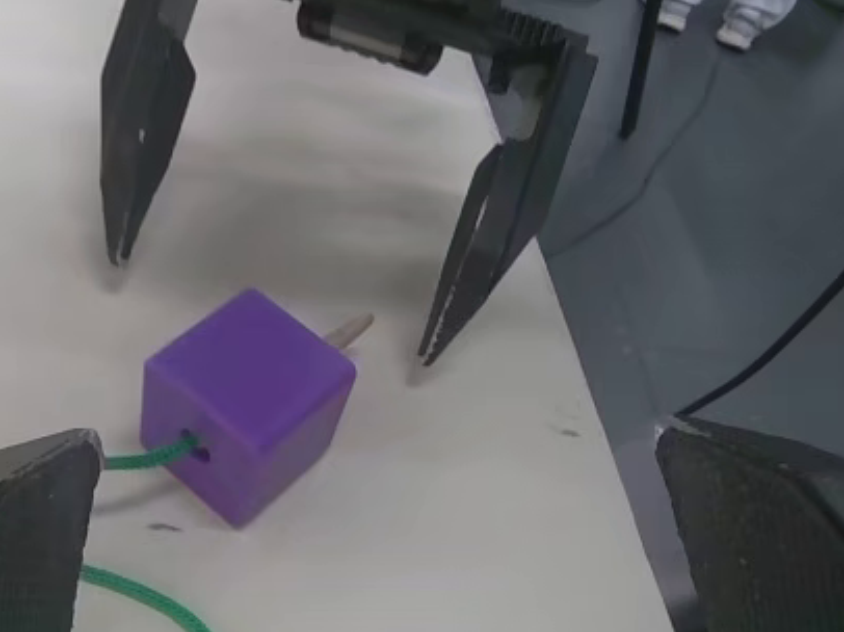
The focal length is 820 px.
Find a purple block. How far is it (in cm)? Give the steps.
Location: (248, 379)
Endpoints: (172, 469), (311, 331)
Size in pixels = sqrt((311 - 172)^2 + (469 - 331)^2) = 196 px
Physical size: about 3.8 cm
Depth = focal length * physical size / size in pixels = 820 * 3.8 / 196 = 15.9 cm
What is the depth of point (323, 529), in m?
0.16
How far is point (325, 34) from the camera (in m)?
0.19
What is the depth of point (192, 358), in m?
0.15
